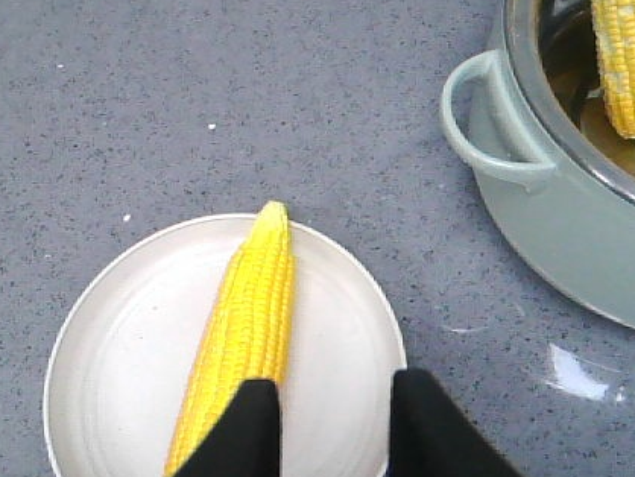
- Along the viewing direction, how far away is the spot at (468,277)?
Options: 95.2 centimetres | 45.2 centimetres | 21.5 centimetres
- 45.2 centimetres
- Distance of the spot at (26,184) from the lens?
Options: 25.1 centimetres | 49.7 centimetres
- 49.7 centimetres
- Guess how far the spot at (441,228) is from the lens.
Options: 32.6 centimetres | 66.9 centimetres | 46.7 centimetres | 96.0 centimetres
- 46.7 centimetres
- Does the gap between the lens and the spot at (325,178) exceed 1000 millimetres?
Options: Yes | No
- No
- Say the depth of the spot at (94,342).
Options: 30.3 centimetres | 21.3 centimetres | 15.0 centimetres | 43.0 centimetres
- 43.0 centimetres
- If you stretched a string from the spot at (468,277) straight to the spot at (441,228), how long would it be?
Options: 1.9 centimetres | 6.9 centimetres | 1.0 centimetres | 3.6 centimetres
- 3.6 centimetres
